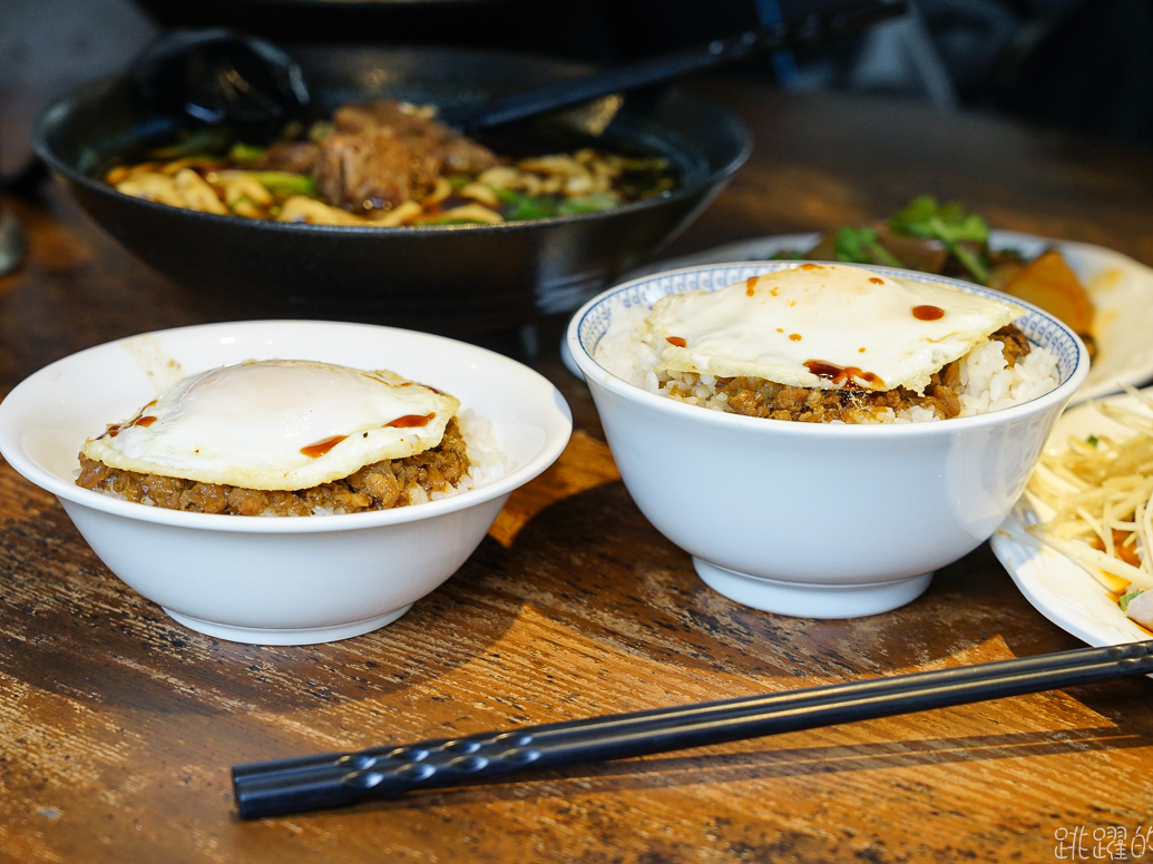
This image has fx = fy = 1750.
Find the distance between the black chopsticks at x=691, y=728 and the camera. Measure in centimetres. ~37 cm
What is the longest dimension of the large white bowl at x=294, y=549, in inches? ~5 in
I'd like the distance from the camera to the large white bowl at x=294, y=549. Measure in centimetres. ~39 cm
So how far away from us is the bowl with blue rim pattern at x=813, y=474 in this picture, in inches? ~16 in
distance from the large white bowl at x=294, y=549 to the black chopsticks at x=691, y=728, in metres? ~0.10 m
